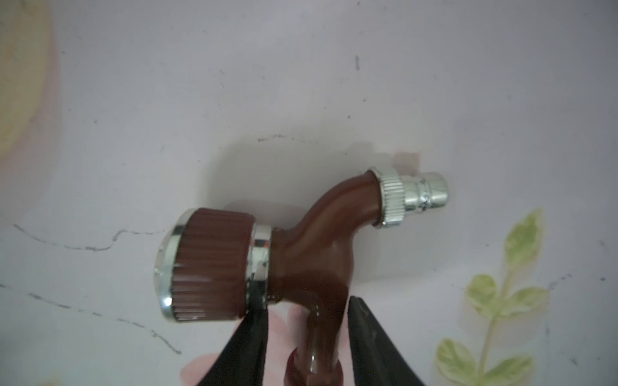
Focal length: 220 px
Distance from the claw tips to the brown nozzle near x=300, y=247 is estimated at 0.034 m.
